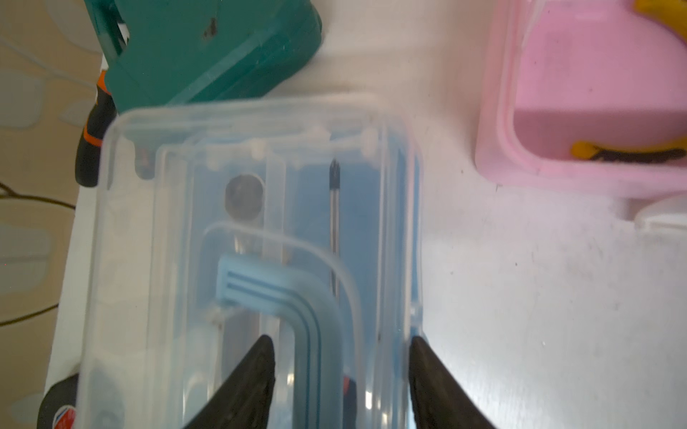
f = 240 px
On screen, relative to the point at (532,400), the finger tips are higher.
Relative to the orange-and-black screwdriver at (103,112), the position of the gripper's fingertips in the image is lower.
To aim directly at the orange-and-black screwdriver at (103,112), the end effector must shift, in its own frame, up.
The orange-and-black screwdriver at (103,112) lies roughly 34.1 centimeters from the fingertips.
